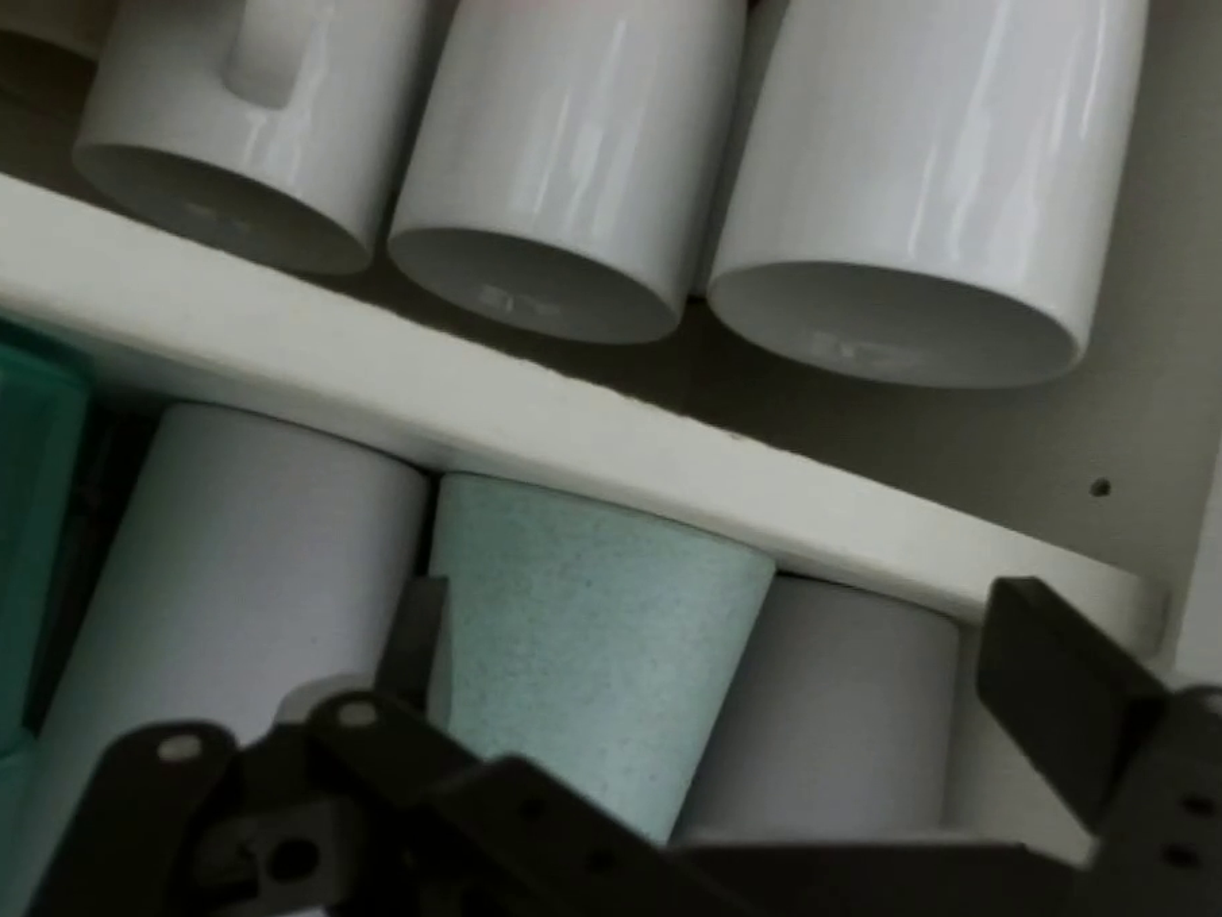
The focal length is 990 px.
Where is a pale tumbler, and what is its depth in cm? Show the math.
Location: (908, 268)
Edge pixels: (746, 142), (1113, 208)
Size in the image = sqrt((1113 - 746)^2 + (208 - 142)^2) = 373 px
Real size ≈ 9.2 cm
Distance from the camera = focal length * real size / size in the image = 990 * 9.2 / 373 = 24.4 cm
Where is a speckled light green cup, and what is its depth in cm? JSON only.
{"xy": [601, 596], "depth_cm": 21.5}
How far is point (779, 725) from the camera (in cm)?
26.0
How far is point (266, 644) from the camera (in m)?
0.224
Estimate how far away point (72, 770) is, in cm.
22.2
